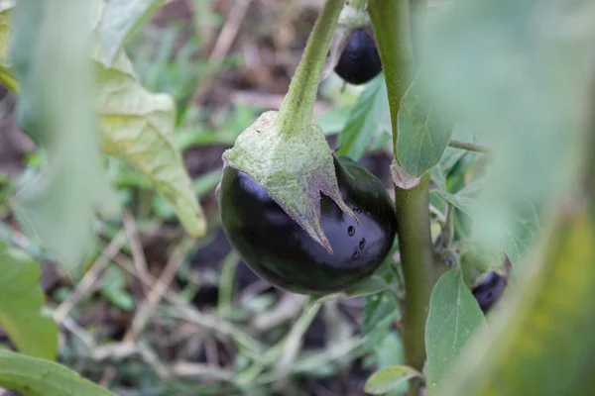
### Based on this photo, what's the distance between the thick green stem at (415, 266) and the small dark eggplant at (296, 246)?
approximately 8.3cm

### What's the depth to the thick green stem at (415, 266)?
approximately 54.2cm

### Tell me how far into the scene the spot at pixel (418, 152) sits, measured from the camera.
approximately 44.6cm

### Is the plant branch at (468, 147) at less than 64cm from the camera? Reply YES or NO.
YES

